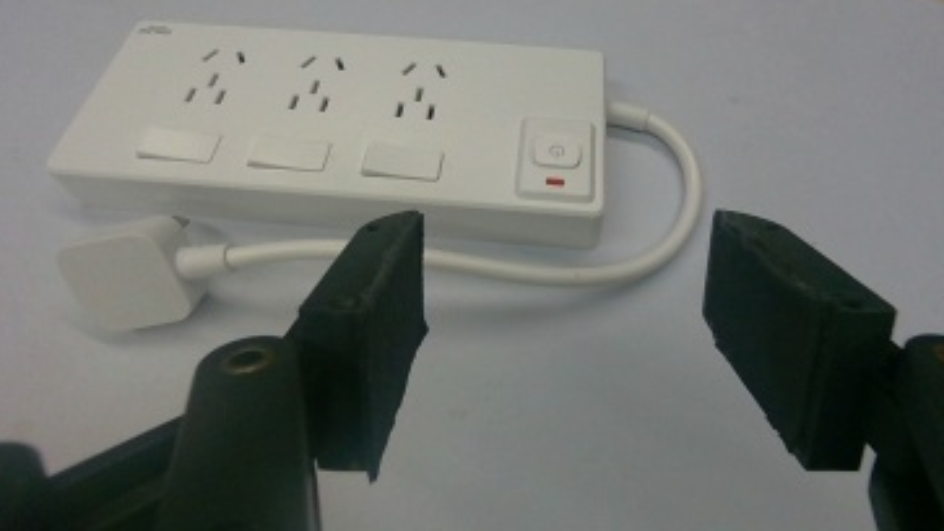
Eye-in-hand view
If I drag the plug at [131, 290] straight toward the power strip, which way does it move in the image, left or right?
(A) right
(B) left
A
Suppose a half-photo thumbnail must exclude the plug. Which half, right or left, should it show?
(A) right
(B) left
A
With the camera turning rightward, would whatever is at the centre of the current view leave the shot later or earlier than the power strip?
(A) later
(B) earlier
A
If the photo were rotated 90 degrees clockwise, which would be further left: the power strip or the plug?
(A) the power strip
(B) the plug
B
